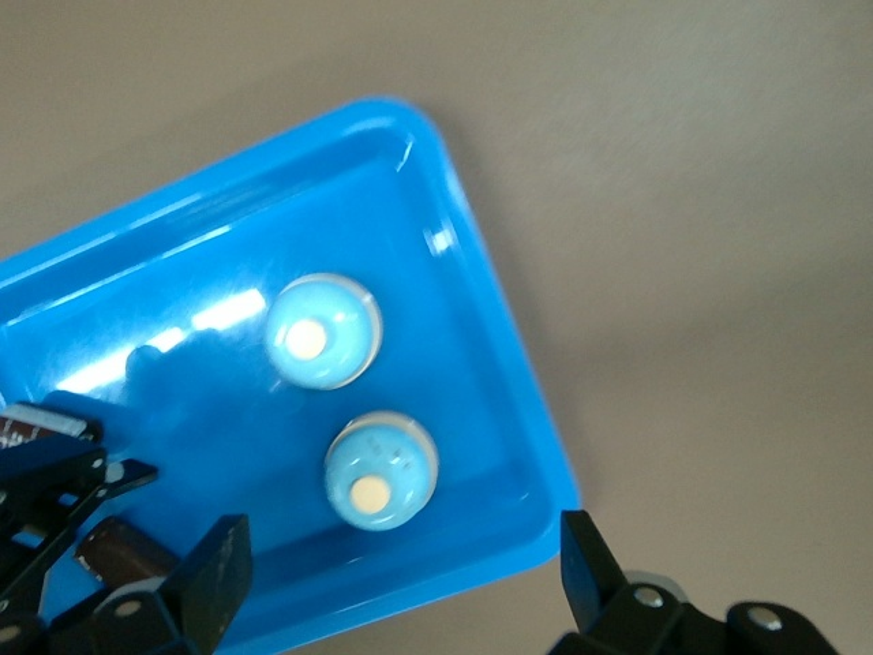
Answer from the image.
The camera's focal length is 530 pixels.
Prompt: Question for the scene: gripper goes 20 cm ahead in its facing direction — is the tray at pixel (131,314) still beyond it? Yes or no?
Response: no

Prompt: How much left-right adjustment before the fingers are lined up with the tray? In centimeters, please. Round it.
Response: left 17 cm

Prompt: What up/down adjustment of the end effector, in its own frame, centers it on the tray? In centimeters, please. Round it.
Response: up 5 cm

